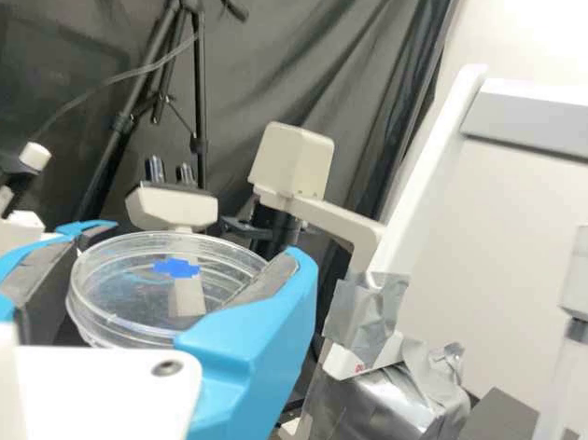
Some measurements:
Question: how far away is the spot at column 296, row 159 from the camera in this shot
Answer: 0.407 meters

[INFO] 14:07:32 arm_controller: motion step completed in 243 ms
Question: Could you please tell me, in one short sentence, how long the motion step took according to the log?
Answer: The motion step took 243 ms.

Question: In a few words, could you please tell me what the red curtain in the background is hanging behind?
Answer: The curtain is dark grey, not red.

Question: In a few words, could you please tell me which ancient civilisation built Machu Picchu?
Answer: The Inca civilisation

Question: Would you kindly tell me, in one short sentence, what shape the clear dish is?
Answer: The clear dish is round.

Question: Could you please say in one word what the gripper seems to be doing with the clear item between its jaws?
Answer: Holding

